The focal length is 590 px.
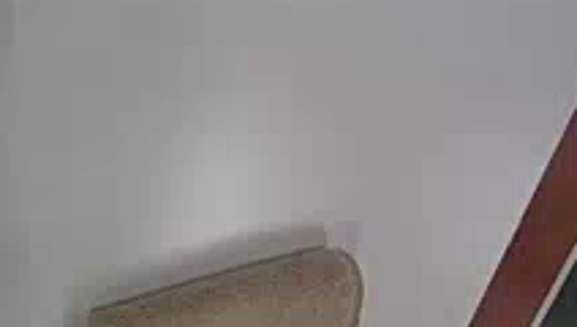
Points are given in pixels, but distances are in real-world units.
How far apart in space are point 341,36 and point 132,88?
12.4 centimetres

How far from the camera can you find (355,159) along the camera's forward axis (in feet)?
1.27

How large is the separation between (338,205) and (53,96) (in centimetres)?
21.0

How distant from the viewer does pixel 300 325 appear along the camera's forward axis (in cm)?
38.2

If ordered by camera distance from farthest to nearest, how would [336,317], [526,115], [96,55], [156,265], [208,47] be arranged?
[526,115], [336,317], [156,265], [208,47], [96,55]

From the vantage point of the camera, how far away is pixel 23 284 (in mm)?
279

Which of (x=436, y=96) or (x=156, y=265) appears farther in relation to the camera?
(x=436, y=96)

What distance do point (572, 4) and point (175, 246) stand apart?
1.098 ft

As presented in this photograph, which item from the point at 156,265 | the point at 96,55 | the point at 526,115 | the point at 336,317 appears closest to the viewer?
the point at 96,55

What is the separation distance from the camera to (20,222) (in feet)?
0.86

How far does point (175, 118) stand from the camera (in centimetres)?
28.9

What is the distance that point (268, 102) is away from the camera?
0.32 metres

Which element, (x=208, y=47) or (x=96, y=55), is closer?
(x=96, y=55)

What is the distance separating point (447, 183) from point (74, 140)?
0.970ft

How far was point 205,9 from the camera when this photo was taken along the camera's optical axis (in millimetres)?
272

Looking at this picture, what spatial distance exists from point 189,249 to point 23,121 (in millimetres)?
128

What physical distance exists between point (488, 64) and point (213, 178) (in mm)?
218

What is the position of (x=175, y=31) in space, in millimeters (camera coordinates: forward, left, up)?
(267, 53, 61)

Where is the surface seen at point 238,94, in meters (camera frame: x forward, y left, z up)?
(0.305, 0.027, 0.036)

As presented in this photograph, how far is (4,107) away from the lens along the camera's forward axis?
235 mm

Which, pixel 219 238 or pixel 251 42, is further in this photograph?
pixel 219 238

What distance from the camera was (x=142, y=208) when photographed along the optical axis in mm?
302

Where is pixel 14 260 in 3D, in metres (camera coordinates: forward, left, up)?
(0.270, 0.132, -0.047)
